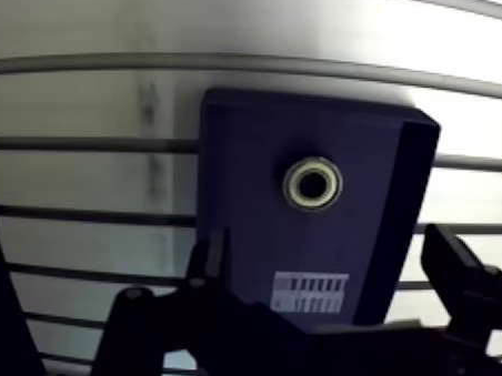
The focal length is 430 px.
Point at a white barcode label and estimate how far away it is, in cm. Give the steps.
Pixel: (307, 292)
Opposite edges: (272, 291), (343, 293)
Size in pixels = sqrt((343 - 272)^2 + (293 - 291)^2) = 71 px
Actual size: about 5.0 cm
Distance = focal length * actual size / size in pixels = 430 * 5.0 / 71 = 30.3 cm
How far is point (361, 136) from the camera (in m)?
0.237
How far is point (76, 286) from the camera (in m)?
0.290
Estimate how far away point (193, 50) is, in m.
0.219
